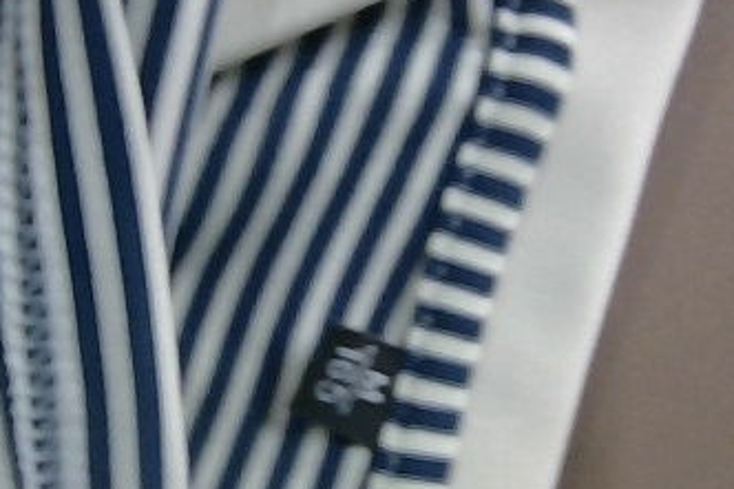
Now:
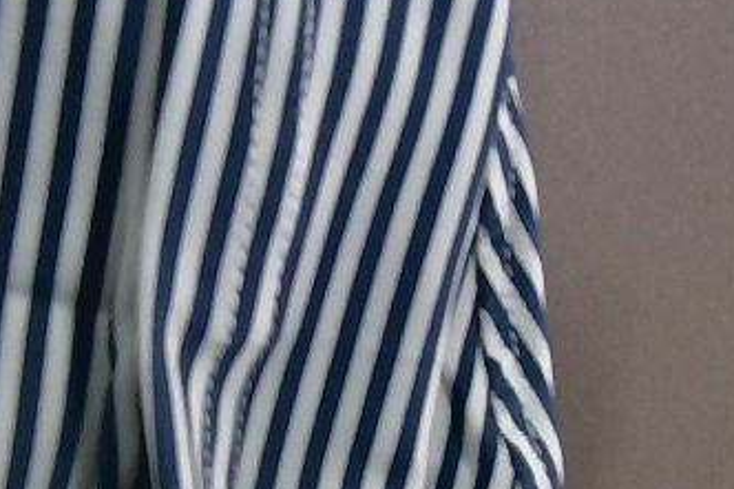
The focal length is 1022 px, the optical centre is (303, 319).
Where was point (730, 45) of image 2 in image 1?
out of view
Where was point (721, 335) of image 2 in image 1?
out of view
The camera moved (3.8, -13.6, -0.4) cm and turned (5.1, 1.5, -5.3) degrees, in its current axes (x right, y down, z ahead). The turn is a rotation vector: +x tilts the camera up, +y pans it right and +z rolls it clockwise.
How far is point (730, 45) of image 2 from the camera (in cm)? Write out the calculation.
Same point in image 1: out of view, so can't triangulate
Depth ≈ 17.7 cm
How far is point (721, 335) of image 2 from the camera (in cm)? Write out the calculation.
Same point in image 1: out of view, so can't triangulate
Depth ≈ 17.9 cm
